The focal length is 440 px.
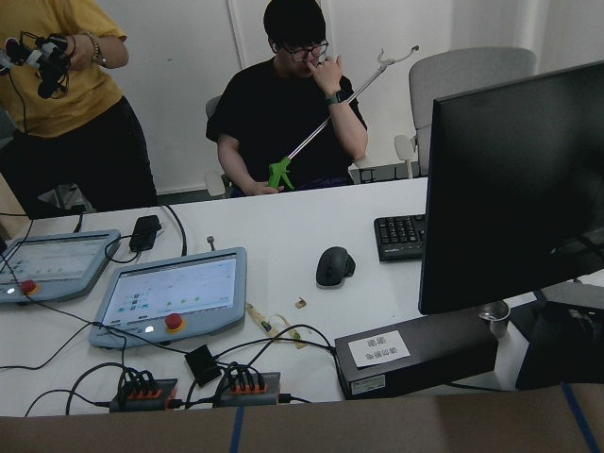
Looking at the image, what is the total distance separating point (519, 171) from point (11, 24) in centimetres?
143.8

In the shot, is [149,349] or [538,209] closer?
[538,209]

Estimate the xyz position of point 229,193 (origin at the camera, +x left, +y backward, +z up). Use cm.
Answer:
(26.6, -158.1, 11.3)

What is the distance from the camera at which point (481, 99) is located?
0.408 metres

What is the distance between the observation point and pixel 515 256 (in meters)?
0.553

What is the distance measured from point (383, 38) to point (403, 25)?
0.104m

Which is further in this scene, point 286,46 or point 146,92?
point 146,92

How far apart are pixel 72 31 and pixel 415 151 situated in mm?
1214

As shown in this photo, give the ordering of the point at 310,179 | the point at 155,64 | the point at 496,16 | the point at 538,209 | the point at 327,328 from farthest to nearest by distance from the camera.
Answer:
the point at 155,64 > the point at 496,16 > the point at 310,179 > the point at 327,328 > the point at 538,209

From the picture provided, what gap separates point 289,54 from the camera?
1.367 metres

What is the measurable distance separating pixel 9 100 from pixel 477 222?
4.954 feet

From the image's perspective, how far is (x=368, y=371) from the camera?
2.029ft

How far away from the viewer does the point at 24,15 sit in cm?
125.9

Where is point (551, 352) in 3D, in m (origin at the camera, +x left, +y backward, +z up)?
(-0.360, -0.632, -0.185)

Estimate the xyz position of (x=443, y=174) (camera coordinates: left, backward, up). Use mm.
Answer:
(-144, -449, 52)

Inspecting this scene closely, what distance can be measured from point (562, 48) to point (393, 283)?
1386 mm

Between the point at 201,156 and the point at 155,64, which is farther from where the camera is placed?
the point at 201,156

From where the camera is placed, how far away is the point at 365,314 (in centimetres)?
79.3

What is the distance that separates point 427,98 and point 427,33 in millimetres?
669

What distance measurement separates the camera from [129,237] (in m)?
1.094

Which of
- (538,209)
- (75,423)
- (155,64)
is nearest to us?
(538,209)

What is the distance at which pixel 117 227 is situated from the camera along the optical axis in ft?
3.753

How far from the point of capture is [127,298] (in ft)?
2.894
